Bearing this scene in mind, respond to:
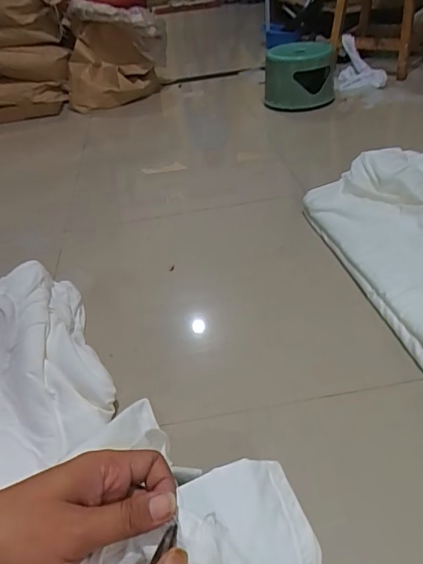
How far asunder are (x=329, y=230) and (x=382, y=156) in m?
0.226

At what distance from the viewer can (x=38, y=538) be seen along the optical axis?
0.875 ft

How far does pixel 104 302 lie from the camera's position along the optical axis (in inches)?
34.28

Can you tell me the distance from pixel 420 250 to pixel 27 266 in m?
0.709

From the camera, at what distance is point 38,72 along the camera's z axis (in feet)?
5.843

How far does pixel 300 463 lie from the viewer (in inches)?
23.47

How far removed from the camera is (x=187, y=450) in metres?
0.626

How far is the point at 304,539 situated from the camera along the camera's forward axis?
38.6cm

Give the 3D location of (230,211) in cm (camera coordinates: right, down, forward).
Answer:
(4.7, -17.5, 113.9)

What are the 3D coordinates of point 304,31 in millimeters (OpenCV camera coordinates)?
(422, -1139, 2075)

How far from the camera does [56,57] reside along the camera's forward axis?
5.687 ft

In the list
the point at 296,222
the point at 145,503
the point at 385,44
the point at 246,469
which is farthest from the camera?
the point at 385,44

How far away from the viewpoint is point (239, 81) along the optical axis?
2.009 metres

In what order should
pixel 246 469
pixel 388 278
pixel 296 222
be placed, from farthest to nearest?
pixel 296 222, pixel 388 278, pixel 246 469

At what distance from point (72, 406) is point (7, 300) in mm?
244

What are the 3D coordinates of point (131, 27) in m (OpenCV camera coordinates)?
(-0.284, -0.900, 1.606)

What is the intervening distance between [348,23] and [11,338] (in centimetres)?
194.3

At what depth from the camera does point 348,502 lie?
555 mm

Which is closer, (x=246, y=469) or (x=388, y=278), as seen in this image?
(x=246, y=469)

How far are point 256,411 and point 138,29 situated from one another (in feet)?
4.853

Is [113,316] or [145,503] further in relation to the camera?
[113,316]

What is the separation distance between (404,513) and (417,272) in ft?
1.284

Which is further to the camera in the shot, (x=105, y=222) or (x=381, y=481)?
(x=105, y=222)
